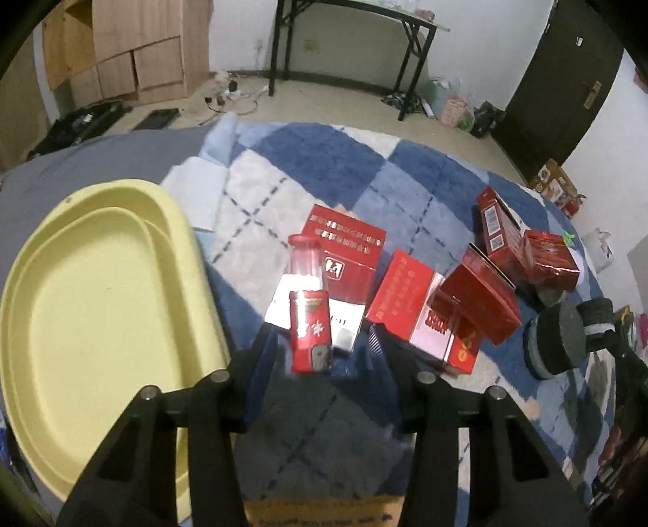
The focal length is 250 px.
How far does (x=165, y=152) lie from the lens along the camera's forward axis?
0.710ft

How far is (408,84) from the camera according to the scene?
1396mm

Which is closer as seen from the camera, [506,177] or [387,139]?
[387,139]

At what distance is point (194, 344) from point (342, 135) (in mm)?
242

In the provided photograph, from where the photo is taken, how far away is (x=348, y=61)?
1300 millimetres

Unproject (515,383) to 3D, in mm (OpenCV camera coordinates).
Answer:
(171, 101, 149)

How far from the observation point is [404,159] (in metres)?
0.24

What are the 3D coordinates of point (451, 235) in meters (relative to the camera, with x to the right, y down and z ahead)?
(0.119, -0.029, 0.203)

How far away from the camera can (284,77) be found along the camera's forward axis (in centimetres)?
138.1

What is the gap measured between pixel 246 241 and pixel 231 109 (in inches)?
50.80

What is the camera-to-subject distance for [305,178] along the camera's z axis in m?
0.21

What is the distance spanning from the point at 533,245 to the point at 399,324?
191 millimetres

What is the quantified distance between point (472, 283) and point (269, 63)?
192.9 centimetres

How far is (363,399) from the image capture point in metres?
0.14

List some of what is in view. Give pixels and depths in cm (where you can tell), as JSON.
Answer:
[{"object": "yellow oval tray", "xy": [93, 324]}, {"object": "flat red-and-white carton", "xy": [344, 259], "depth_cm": 15.2}]

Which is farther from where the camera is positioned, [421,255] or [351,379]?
[421,255]

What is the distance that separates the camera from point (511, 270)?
167 millimetres

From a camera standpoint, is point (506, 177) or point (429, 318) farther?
point (506, 177)
